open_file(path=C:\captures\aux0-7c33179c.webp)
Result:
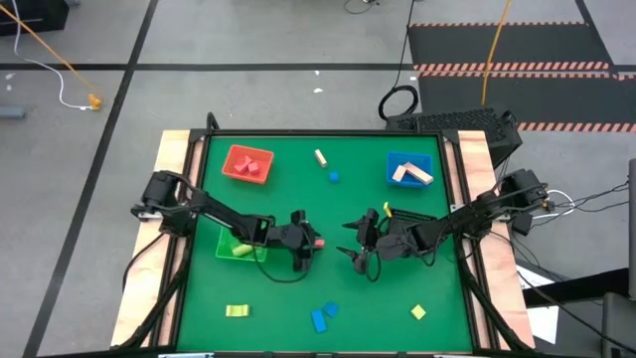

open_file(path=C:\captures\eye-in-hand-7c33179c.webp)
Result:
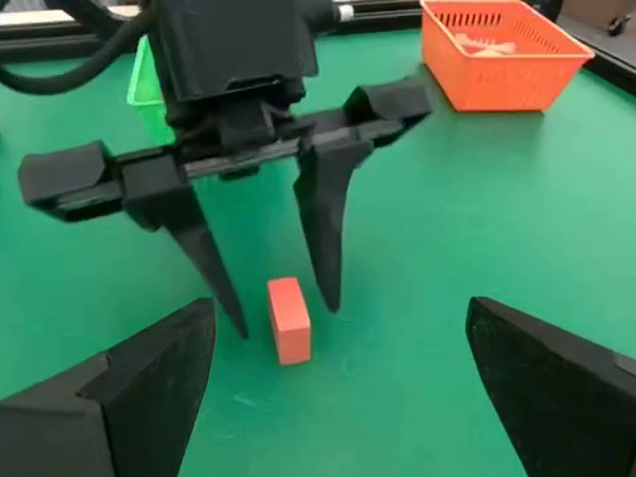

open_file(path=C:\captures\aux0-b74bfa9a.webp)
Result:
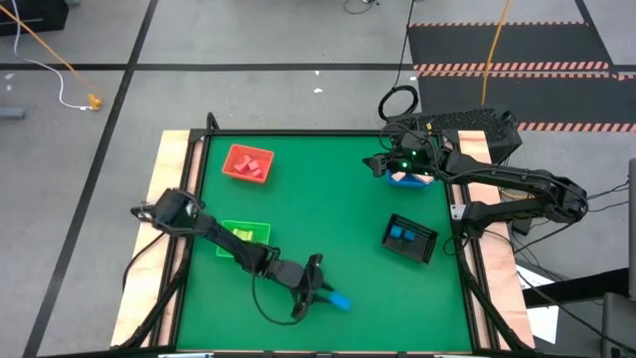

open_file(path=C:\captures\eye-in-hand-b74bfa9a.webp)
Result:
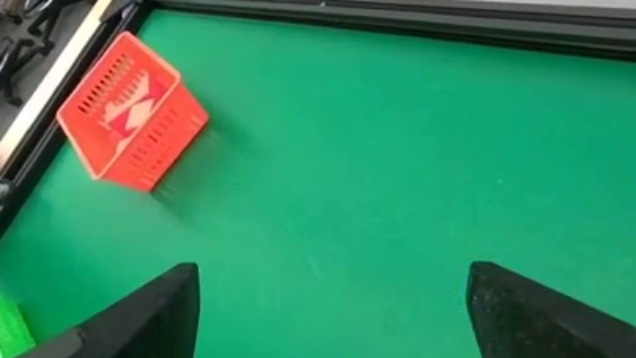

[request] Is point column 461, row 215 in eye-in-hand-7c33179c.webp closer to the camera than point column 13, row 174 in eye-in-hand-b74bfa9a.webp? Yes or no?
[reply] yes
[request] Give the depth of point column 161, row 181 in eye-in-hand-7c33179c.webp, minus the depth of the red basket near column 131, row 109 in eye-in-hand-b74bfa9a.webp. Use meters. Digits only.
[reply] -0.299
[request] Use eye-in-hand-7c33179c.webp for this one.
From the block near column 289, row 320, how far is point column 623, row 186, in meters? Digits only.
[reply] 0.284
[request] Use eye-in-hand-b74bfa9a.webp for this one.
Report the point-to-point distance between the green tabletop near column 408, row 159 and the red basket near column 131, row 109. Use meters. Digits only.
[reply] 0.278
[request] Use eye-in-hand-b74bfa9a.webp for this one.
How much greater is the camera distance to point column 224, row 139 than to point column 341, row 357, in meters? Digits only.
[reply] 0.144
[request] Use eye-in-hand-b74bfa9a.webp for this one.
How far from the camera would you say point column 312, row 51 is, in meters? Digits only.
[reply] 0.422
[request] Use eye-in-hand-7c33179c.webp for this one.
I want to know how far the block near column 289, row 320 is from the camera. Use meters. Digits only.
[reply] 0.193
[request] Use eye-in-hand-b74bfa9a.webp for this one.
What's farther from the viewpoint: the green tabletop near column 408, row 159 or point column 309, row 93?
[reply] point column 309, row 93
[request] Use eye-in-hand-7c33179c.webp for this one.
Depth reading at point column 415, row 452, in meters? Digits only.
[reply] 0.182
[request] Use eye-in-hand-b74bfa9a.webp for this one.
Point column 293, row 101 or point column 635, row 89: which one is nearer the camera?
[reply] point column 635, row 89
